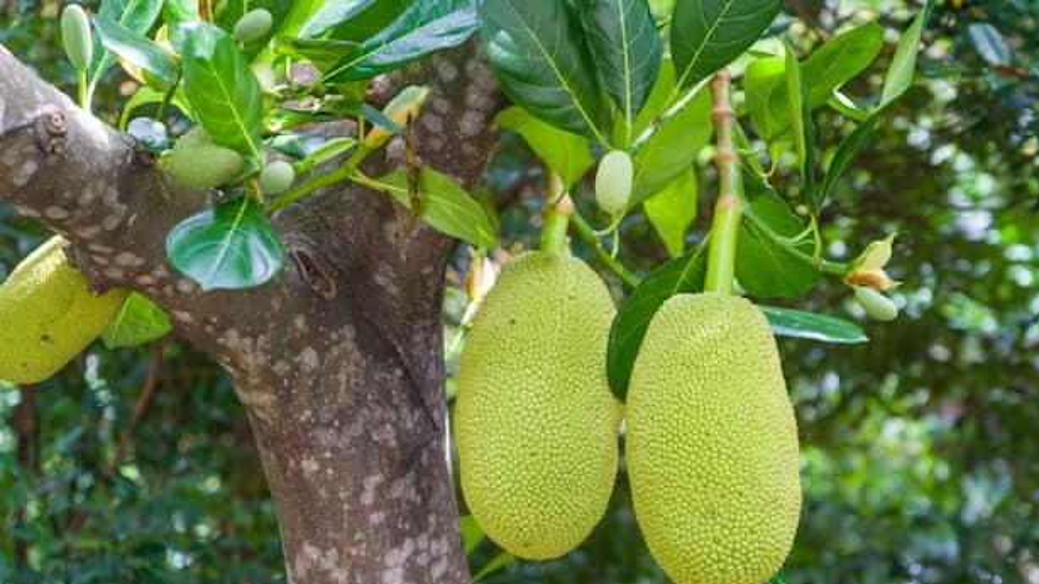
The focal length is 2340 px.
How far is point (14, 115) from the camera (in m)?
2.311
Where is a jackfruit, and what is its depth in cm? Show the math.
Pixel: (537, 408)
Edge pixels: (533, 557), (544, 253)
Span in pixels = √((544 − 533)² + (557 − 253)²) = 304 px
True span ≈ 32.0 cm
Depth = focal length × true span / span in pixels = 2340 × 32.0 / 304 = 246.3 cm
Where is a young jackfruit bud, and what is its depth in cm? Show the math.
Pixel: (202, 161)
Edge pixels: (159, 156), (242, 168)
Span in pixels = √((242 − 159)² + (168 − 156)²) = 84 px
True span ≈ 8.3 cm
Depth = focal length × true span / span in pixels = 2340 × 8.3 / 84 = 231.2 cm
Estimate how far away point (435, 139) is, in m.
2.624
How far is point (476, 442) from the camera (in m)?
2.454
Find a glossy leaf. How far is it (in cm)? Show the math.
Pixel: (645, 310)
Edge pixels: (608, 383), (703, 242)
Span in pixels = √((703 − 608)² + (383 − 242)²) = 170 px
True span ≈ 18.7 cm
Depth = focal length × true span / span in pixels = 2340 × 18.7 / 170 = 257.4 cm
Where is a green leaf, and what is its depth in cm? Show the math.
Pixel: (801, 126)
Edge pixels: (787, 39), (814, 210)
Span in pixels = √((814 − 787)² + (210 − 39)²) = 173 px
True span ≈ 18.3 cm
Depth = focal length × true span / span in pixels = 2340 × 18.3 / 173 = 247.5 cm
